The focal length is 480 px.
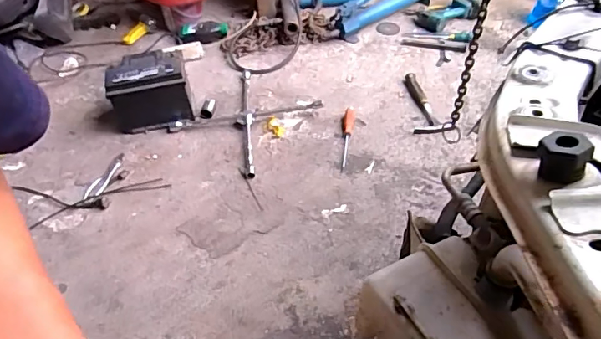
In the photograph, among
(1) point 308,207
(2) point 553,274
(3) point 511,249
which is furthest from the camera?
(1) point 308,207

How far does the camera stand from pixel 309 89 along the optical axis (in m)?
1.835

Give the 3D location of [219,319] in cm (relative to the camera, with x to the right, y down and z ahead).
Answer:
(-19.9, 36.8, 116.4)

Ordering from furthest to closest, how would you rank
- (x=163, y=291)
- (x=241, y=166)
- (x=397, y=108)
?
(x=397, y=108)
(x=241, y=166)
(x=163, y=291)

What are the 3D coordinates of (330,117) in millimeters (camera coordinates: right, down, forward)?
(106, -181, 1698)

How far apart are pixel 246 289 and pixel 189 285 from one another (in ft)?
0.494

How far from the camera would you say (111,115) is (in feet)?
5.691

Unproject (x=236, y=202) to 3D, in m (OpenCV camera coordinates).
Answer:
(-0.191, 0.098, 1.430)

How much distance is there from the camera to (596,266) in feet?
0.599

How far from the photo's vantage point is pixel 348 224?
1.347 meters

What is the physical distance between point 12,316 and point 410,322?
32.4 centimetres

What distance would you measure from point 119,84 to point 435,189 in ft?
3.414

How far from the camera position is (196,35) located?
2086mm

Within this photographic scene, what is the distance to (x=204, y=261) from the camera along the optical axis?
4.222 ft

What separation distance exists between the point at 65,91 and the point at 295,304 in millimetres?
1314

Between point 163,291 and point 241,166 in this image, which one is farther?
point 241,166

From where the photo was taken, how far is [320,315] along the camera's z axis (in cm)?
115.2

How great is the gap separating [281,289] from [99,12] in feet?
5.666

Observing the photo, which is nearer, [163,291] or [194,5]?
[163,291]

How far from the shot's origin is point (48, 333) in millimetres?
258

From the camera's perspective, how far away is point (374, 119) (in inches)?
66.84

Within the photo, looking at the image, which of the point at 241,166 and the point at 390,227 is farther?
the point at 241,166

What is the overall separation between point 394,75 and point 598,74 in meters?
1.477
